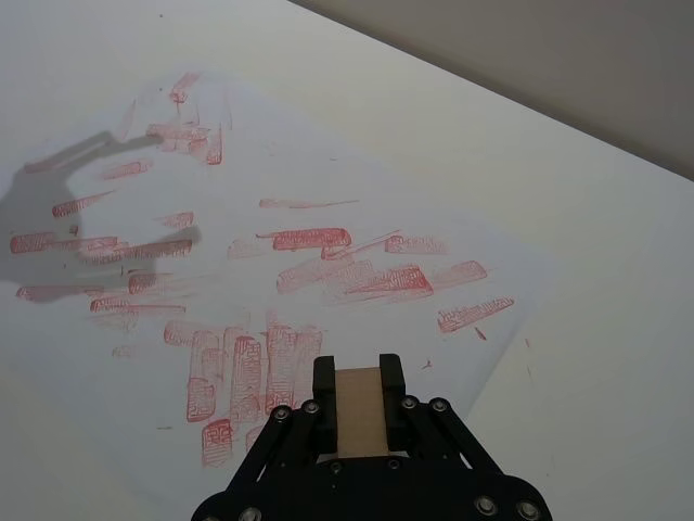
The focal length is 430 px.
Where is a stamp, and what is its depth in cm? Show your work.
Position in the image: (359, 410)
Endpoints: (336, 413), (383, 410)
Apparent size = sqrt((383 - 336)^2 + (413 - 410)^2) = 47 px
Physical size: about 1.7 cm
Depth = focal length * physical size / apparent size = 430 * 1.7 / 47 = 15.6 cm
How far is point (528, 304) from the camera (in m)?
0.202
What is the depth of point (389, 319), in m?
0.201
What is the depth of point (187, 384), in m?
0.195
